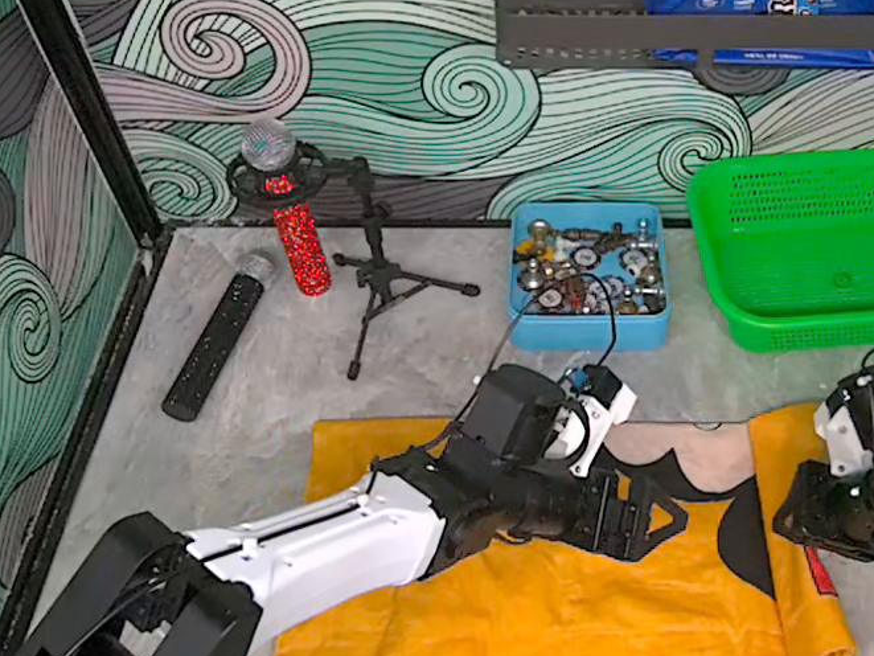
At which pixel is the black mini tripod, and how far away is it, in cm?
(377, 273), 108.8 cm
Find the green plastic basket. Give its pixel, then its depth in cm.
(807, 250), 120.2 cm
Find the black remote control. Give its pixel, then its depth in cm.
(237, 303), 110.8 cm
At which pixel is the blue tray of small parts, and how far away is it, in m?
(585, 277), 1.174 m
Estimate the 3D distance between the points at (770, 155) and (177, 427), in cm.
76.6
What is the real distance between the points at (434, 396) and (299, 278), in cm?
20.0
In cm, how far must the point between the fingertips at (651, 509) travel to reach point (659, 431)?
18.1
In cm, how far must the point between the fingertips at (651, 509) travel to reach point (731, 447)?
19.0
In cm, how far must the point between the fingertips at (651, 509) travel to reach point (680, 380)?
25.9
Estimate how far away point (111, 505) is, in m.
0.979
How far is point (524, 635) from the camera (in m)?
0.887
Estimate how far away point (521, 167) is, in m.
1.199
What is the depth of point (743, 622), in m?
0.895
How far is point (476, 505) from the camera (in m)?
0.661
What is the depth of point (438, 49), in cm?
108.8
